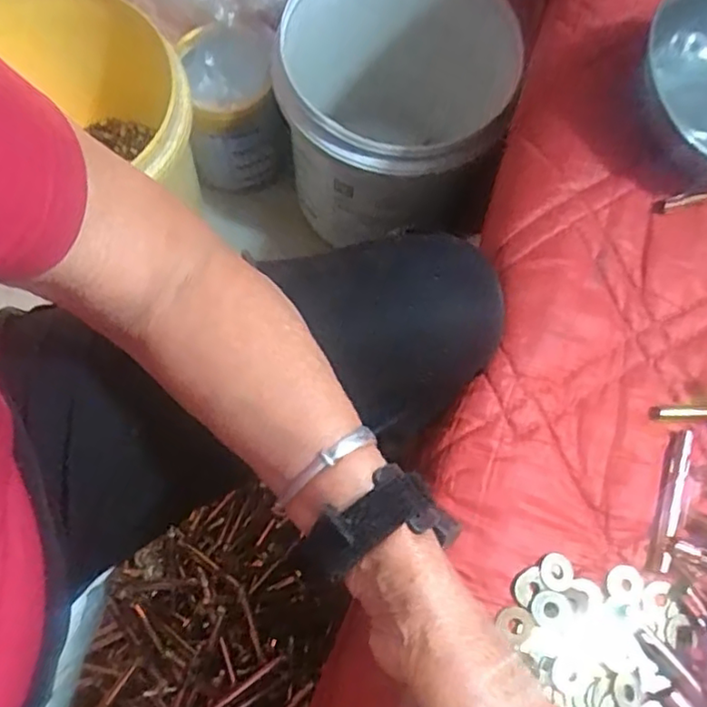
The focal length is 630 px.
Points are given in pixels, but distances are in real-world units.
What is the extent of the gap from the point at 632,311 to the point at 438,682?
27.4 cm

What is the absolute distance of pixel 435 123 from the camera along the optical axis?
2.969 feet

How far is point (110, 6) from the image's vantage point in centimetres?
72.0

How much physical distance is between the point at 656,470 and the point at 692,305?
0.12m

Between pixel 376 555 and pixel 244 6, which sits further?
pixel 244 6

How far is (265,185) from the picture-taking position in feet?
2.90

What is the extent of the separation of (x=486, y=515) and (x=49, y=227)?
10.70 inches

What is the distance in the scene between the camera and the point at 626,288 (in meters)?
0.42

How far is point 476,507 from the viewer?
1.207ft

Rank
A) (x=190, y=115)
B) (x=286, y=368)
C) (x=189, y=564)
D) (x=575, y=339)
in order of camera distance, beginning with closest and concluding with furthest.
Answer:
1. (x=286, y=368)
2. (x=575, y=339)
3. (x=189, y=564)
4. (x=190, y=115)

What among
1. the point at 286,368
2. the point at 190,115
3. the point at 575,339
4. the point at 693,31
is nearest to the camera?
the point at 286,368

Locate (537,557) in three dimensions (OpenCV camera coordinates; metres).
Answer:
(0.108, 0.120, 0.359)

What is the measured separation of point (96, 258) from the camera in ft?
0.90

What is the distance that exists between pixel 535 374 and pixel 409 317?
89mm

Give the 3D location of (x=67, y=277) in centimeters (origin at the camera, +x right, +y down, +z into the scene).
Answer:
(-12.3, -3.2, 27.1)

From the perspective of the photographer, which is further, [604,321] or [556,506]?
[604,321]

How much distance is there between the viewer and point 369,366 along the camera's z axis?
40.3cm

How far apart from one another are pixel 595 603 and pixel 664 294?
0.672 feet

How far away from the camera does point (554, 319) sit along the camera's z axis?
40.6cm

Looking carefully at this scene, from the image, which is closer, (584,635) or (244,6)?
(584,635)

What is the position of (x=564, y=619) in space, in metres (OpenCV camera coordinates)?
(0.122, 0.153, 0.349)

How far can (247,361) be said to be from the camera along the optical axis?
0.30 m

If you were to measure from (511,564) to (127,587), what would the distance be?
0.43 metres
